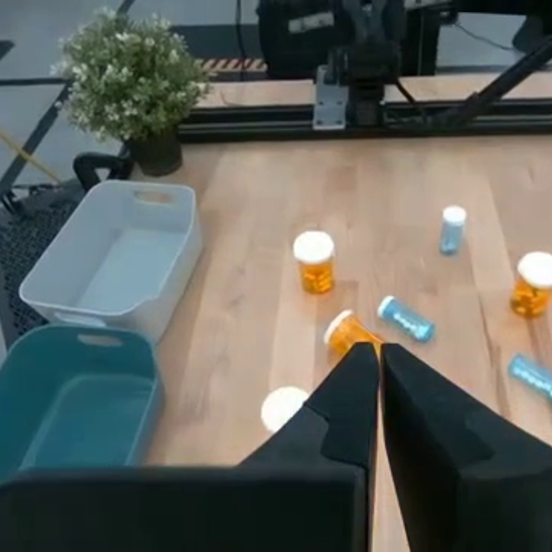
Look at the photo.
The side offset from the fingertips to the wide white cap near <335, 324> works out to 0.4 inches to the left.
The along-axis distance from the fingertips to the wide white cap near <335, 324> works out to 14.9 inches.
